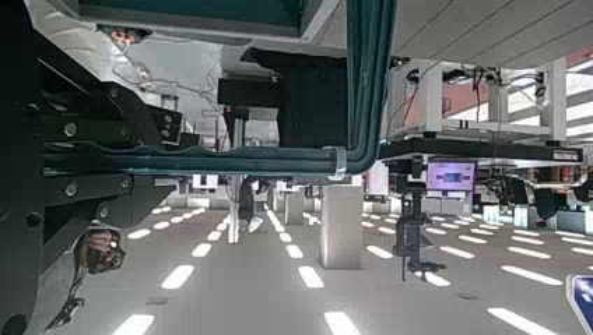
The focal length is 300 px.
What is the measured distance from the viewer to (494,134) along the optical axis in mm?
1978

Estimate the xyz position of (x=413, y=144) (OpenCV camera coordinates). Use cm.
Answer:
(67.9, -15.8, 179.2)

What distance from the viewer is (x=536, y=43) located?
1.903ft

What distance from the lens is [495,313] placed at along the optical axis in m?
4.010

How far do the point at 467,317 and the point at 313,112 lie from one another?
11.425 feet

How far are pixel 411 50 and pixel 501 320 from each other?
4531 millimetres

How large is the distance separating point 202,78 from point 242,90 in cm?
56.4

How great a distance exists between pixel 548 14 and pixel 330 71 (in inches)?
80.45

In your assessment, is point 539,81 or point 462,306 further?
point 462,306

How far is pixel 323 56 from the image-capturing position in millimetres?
2408

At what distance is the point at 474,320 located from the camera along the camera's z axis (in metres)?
3.844

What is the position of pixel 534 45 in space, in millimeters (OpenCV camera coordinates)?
(459, -245, 584)

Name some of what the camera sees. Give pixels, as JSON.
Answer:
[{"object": "handle", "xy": [367, 84]}]

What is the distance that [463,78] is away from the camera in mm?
2086

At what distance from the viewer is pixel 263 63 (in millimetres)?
2379

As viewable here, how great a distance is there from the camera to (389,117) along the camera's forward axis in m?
2.337

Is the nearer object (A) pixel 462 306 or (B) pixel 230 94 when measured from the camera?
(B) pixel 230 94

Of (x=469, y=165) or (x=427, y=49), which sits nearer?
(x=427, y=49)
